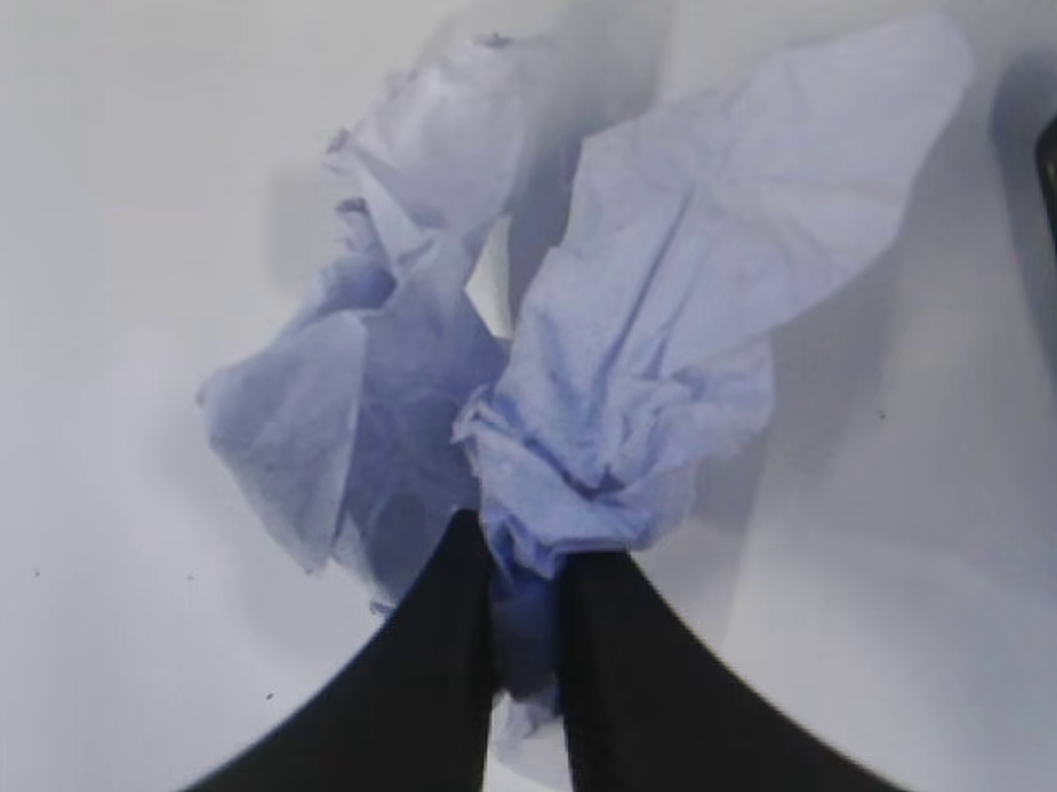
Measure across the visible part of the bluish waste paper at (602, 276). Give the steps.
Actual span ≈ 6.9 cm
Opposite edges: (369, 115), (773, 395)
Span in pixels = √((773 − 369)² + (395 − 115)²) = 492 px
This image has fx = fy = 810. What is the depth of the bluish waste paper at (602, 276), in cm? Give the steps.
Depth = focal length × actual span / span in pixels = 810 × 6.9 / 492 = 11.4 cm
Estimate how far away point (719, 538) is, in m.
0.148
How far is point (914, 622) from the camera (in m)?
0.136
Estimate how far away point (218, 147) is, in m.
0.183
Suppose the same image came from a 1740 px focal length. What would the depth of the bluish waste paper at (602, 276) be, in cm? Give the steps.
Depth = focal length × actual span / span in pixels = 1740 × 6.9 / 492 = 24.4 cm
